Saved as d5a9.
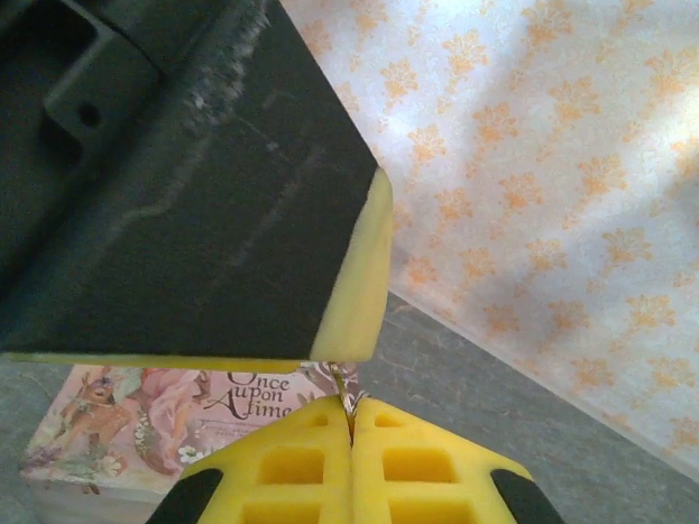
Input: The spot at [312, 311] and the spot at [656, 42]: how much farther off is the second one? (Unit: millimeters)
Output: 376
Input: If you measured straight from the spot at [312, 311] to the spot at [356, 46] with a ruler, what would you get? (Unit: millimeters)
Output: 616
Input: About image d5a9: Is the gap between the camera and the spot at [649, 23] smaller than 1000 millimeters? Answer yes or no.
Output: Yes
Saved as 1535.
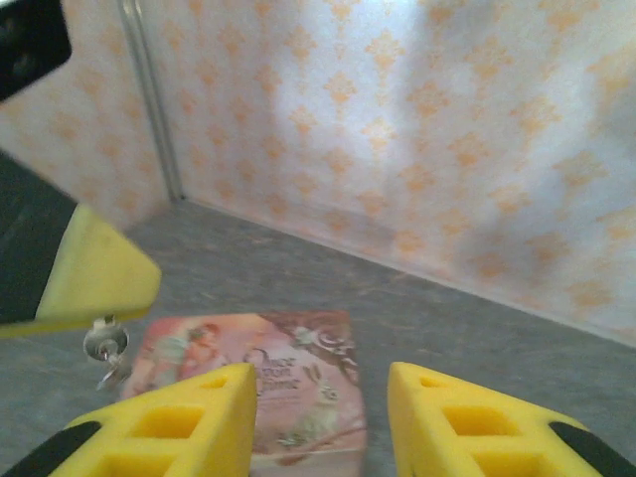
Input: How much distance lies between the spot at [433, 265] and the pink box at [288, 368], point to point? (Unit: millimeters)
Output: 372
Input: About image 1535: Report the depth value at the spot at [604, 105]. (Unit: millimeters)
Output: 465
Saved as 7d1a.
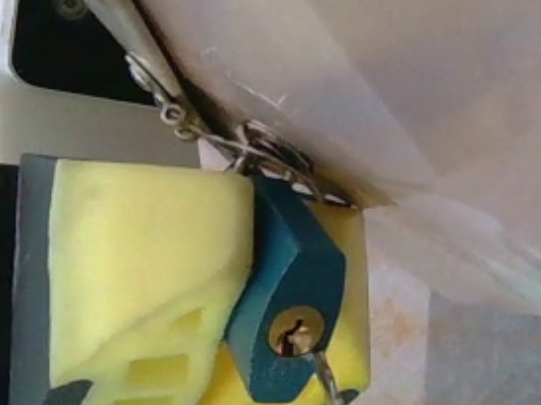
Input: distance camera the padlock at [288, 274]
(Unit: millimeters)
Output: 102
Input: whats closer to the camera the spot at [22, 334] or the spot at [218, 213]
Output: spot at [218, 213]
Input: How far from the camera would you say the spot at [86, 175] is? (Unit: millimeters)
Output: 116
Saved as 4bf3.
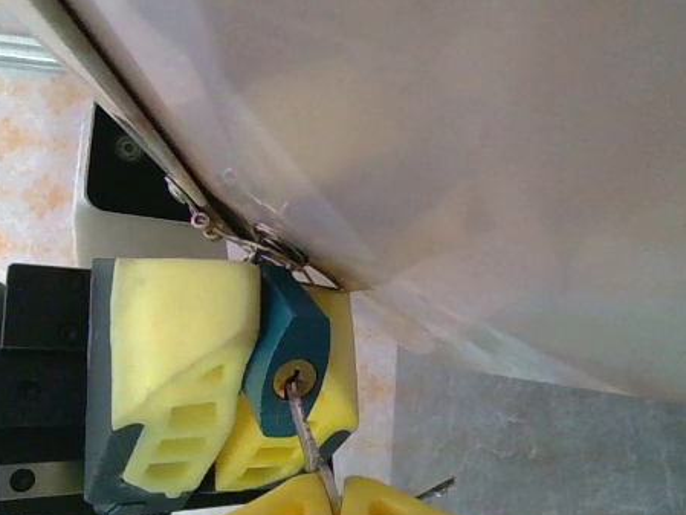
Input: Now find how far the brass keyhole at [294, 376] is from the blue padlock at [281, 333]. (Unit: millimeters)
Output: 10
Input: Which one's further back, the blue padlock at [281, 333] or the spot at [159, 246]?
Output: spot at [159, 246]
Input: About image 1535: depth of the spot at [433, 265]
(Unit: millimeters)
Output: 694
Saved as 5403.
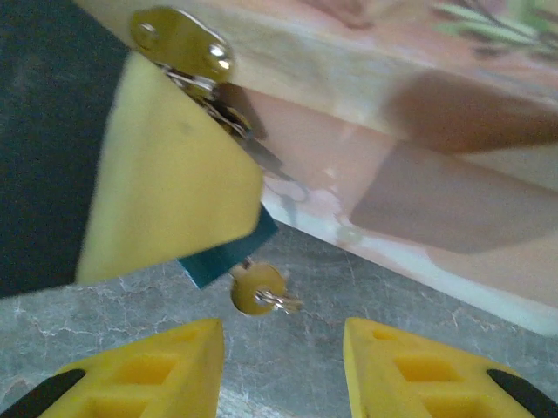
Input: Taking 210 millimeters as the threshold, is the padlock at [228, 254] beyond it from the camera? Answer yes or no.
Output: No
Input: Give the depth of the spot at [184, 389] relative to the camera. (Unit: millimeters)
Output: 61
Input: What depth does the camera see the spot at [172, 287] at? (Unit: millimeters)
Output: 202
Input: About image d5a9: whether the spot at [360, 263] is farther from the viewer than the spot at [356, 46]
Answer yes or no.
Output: No
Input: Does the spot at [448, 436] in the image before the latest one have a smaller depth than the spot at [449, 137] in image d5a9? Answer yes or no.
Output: Yes
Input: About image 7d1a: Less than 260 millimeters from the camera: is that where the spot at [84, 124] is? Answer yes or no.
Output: Yes
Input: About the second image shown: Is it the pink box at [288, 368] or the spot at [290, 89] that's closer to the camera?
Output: pink box at [288, 368]
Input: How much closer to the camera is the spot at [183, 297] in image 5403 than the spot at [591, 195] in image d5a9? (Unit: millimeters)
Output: 334
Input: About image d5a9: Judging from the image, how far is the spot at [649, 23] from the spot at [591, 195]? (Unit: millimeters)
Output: 189
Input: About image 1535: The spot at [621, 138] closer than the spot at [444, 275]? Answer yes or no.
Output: Yes
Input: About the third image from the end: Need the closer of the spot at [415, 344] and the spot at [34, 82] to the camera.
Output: spot at [34, 82]
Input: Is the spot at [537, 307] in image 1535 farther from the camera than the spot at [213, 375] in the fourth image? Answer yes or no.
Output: Yes
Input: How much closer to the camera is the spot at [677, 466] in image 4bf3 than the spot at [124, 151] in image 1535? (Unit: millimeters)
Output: 605
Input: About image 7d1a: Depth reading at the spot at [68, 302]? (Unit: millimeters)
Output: 114
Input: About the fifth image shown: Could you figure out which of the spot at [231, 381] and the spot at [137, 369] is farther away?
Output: spot at [231, 381]
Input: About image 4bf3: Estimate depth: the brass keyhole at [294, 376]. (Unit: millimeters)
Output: 104
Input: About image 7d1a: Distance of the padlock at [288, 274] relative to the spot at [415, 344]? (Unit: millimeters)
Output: 689
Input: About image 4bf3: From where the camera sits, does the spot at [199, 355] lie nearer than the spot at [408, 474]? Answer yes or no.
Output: Yes
